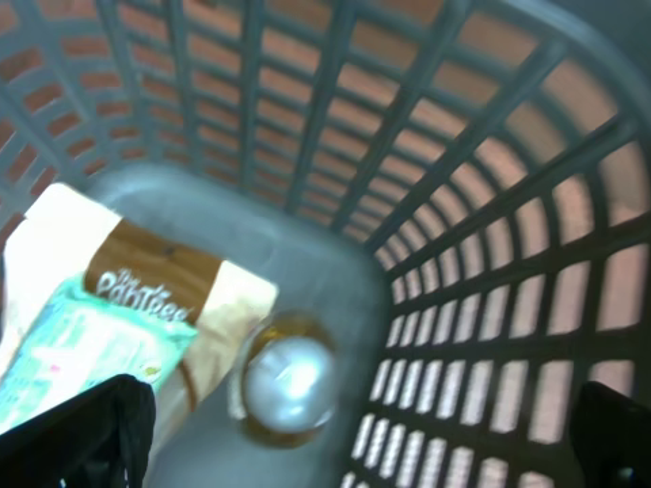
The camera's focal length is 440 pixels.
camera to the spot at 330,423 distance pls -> About 299 millimetres.
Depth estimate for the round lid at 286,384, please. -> About 144 millimetres.
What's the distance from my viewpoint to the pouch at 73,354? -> About 238 millimetres.
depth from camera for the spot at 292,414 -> About 145 millimetres.
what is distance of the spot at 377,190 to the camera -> About 254 millimetres.
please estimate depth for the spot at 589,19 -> About 124 millimetres.
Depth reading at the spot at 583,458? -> About 87 millimetres.
